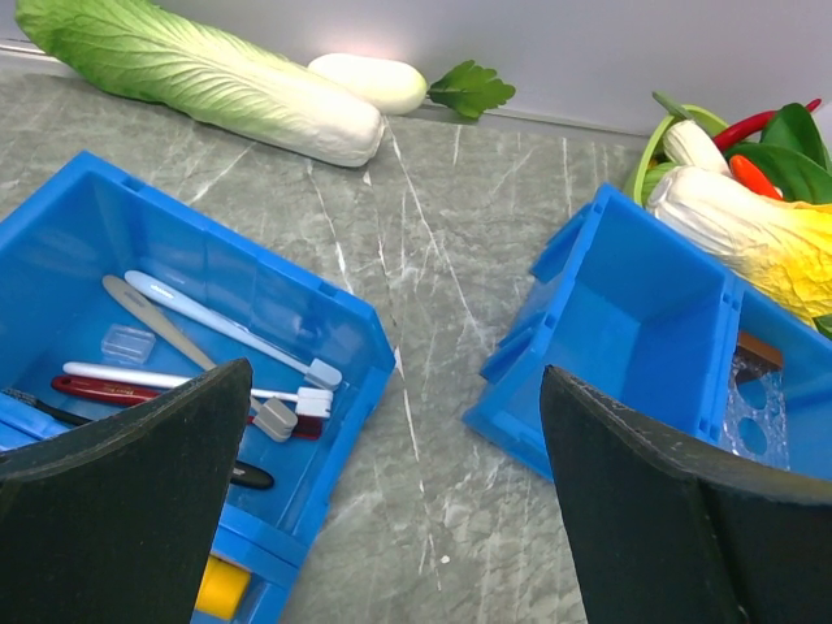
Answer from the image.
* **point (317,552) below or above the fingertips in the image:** below
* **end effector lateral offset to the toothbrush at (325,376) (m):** left: 0.064
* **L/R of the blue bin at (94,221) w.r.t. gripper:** left
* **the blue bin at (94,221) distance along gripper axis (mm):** 177
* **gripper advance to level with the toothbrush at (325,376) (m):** 0.131
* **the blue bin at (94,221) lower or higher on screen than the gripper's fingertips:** higher
